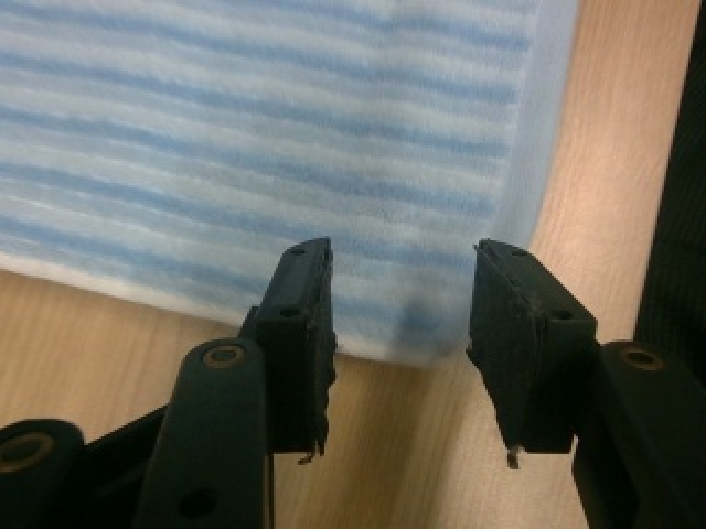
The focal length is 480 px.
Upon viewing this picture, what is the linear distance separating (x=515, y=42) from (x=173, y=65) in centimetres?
11.9

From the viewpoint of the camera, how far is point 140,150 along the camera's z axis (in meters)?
0.165

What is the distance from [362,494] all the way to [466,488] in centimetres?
3.0

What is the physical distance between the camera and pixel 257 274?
0.506 feet

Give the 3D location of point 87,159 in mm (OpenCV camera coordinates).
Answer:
(-92, -36, 167)

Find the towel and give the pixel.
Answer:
[223,142]

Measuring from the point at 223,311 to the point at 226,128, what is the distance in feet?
0.204

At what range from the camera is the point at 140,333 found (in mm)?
155

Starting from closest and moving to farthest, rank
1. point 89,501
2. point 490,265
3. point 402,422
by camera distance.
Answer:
point 89,501
point 490,265
point 402,422

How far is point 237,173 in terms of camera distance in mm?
160

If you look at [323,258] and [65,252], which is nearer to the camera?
[323,258]

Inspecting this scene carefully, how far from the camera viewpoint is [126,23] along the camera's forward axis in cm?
17.5

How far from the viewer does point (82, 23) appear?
6.95 inches

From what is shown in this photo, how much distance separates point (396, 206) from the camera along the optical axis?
153mm

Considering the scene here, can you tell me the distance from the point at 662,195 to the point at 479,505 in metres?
0.121

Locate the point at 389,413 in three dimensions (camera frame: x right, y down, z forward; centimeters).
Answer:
(1.1, 4.5, 14.5)

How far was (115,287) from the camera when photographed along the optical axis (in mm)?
158

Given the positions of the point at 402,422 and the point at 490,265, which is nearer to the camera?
the point at 490,265
